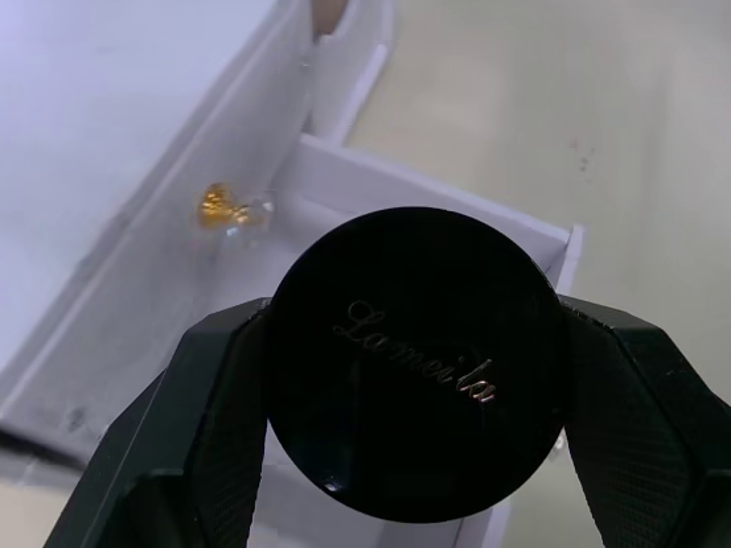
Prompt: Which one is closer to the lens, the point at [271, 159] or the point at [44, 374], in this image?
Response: the point at [44, 374]

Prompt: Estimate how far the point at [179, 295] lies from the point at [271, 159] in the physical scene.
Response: 6.0 cm

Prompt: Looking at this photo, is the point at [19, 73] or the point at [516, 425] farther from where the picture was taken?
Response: the point at [19, 73]

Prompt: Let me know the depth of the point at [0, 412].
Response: 10.3 cm

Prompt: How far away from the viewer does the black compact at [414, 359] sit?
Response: 8.3 cm

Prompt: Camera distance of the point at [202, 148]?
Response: 14.2 cm

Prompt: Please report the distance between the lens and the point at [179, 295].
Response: 15.2 cm

